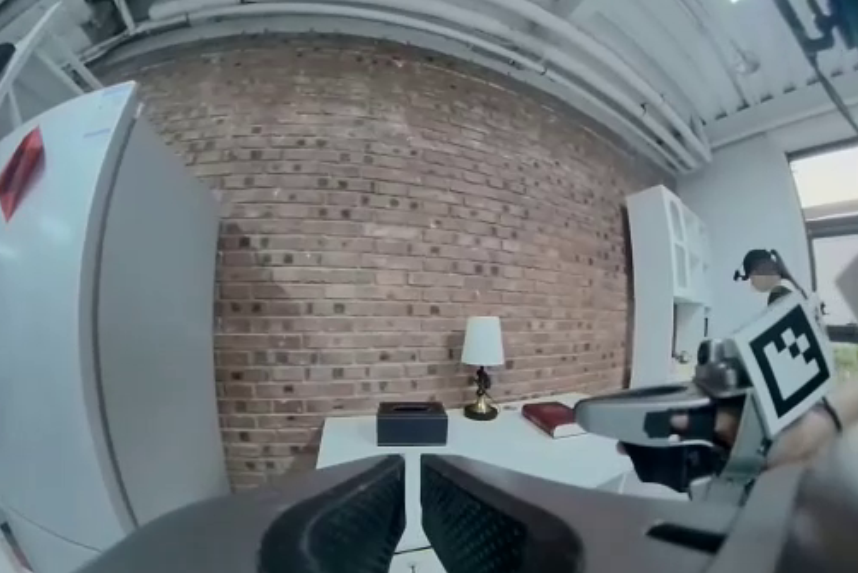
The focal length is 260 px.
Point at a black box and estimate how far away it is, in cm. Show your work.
Position in the image: (399, 421)
Opposite edges: (376, 424), (446, 424)
Size in pixels = 446 − 376 = 70 px
Actual size ≈ 19.5 cm
Depth = focal length × actual size ÷ size in pixels = 260 × 19.5 ÷ 70 = 72.4 cm
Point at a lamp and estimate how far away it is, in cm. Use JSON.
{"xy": [482, 349], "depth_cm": 86.5}
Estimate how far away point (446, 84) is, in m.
0.977
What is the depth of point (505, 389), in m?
1.080
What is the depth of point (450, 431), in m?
0.794
